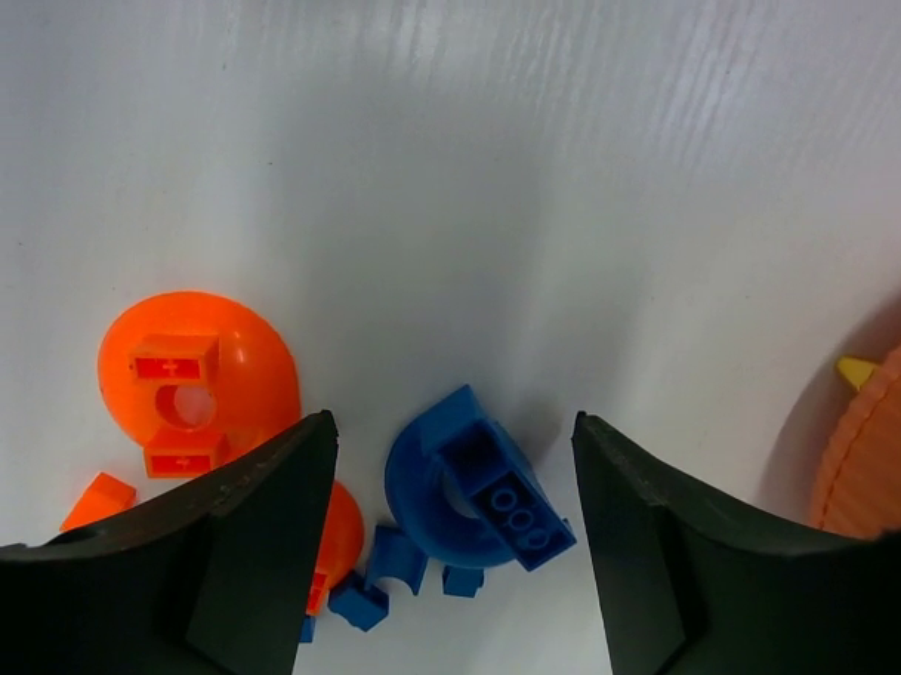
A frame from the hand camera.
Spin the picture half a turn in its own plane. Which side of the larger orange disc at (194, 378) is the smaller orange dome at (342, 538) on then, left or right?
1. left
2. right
1.
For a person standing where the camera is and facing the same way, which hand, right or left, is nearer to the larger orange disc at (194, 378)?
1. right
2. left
2.
